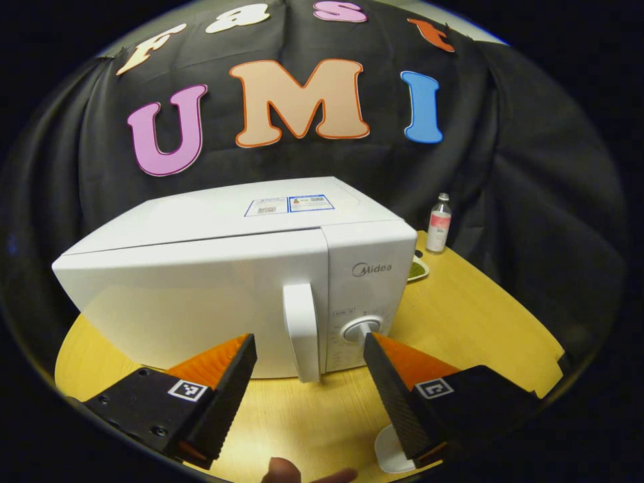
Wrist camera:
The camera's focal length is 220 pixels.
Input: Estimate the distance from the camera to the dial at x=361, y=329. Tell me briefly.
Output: That's 17.7 cm.
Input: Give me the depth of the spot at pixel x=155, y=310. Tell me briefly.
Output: The spot at pixel x=155, y=310 sits about 13.9 cm away.
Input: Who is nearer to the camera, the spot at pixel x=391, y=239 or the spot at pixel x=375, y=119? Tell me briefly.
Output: The spot at pixel x=391, y=239, by the look of it.
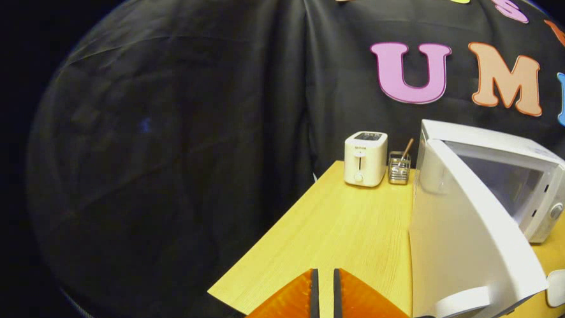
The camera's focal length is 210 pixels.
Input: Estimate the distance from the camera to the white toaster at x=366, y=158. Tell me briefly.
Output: That's 57.7 cm.
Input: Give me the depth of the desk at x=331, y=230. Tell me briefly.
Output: The desk at x=331, y=230 sits about 43.6 cm away.
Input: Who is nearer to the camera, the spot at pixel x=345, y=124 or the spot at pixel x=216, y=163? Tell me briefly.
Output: The spot at pixel x=216, y=163, by the look of it.
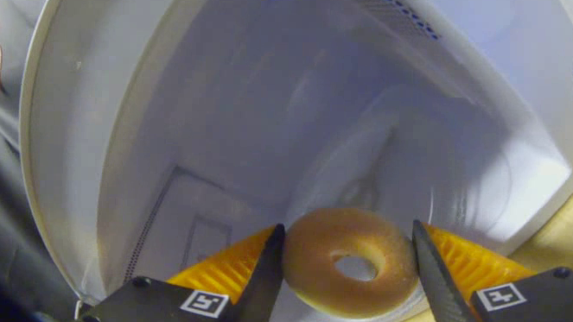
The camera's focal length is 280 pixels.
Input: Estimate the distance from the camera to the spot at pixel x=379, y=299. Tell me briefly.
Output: That's 10.6 cm.
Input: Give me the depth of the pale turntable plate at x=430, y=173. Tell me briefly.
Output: The pale turntable plate at x=430, y=173 sits about 17.7 cm away.
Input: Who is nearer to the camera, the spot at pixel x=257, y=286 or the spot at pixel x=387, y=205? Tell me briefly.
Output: The spot at pixel x=257, y=286, by the look of it.
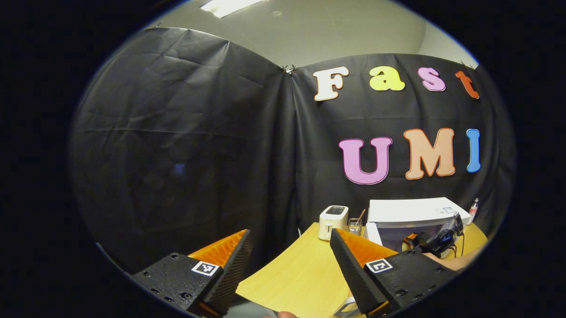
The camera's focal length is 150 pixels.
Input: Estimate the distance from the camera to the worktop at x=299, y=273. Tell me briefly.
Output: That's 38.8 cm.
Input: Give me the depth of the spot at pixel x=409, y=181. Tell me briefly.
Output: The spot at pixel x=409, y=181 sits about 61.1 cm away.
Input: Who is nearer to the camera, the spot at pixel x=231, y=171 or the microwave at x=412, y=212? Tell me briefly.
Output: The microwave at x=412, y=212, by the look of it.
